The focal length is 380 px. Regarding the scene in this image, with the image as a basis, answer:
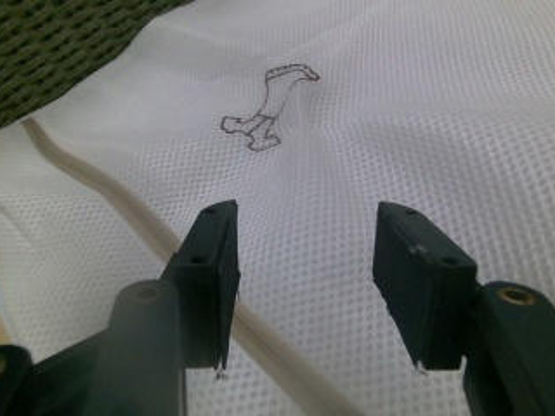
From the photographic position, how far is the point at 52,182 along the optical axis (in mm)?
260

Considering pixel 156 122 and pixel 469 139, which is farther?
pixel 156 122

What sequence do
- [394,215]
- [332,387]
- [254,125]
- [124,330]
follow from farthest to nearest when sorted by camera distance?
1. [254,125]
2. [332,387]
3. [394,215]
4. [124,330]

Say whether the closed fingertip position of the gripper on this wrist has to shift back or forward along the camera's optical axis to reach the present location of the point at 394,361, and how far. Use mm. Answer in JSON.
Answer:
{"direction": "forward", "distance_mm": 36}

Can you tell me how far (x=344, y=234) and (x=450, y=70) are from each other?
14.4 cm

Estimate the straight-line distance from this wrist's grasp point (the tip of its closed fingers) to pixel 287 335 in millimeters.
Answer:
71

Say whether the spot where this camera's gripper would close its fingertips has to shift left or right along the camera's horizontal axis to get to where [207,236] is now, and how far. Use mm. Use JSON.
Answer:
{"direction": "left", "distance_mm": 24}

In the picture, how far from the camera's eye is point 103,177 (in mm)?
250

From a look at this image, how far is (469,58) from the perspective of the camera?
0.25m

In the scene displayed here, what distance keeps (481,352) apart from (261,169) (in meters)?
0.17

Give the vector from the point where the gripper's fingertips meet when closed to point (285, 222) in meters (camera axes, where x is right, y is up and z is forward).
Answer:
(-0.004, -0.001, 0.085)

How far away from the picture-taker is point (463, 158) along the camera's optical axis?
193 mm

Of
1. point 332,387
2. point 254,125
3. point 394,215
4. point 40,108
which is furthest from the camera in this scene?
point 40,108

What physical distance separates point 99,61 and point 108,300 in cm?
25.0

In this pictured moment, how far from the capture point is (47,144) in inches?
11.35

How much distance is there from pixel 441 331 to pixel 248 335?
0.11m

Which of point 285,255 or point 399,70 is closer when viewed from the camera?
point 285,255

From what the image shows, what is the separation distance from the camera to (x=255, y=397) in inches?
6.00

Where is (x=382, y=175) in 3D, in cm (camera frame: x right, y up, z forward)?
(5.6, 1.7, 20.2)

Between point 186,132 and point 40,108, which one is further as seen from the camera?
point 40,108

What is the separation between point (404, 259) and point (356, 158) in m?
0.14

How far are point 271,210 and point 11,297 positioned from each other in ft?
0.49

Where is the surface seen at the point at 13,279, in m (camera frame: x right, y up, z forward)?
(-0.150, -0.041, 0.211)

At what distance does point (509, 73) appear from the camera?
0.760 ft

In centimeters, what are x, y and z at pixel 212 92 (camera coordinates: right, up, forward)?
(-4.8, 8.6, 28.0)

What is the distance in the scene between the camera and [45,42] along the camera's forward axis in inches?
12.29

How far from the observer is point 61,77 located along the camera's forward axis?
1.081 feet
